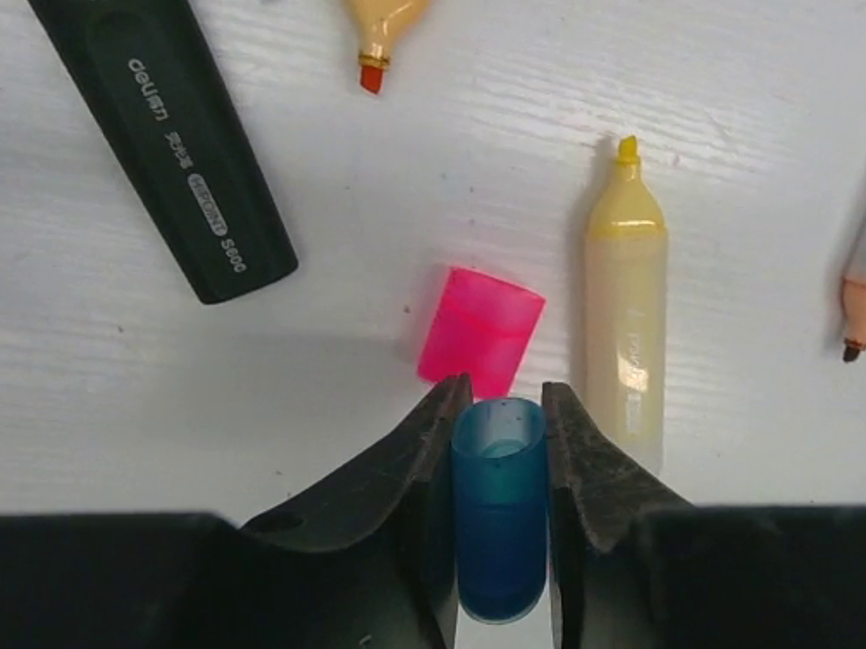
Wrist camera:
**Question:** What distance lies between the yellow highlighter at pixel (625, 233) and the tips of the gripper? Round it. Say it as you would aloud.
**Answer:** Six centimetres.

**Question:** How long is a straight line from the fingertips to the black cylindrical highlighter barrel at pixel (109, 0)? Round it. Say it as you would aloud.
**Answer:** Eleven centimetres.

**Question:** Work out how far the blue cap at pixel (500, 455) is from the camera's viewpoint. Round it. Say it as you would aloud.
**Answer:** Eleven centimetres.

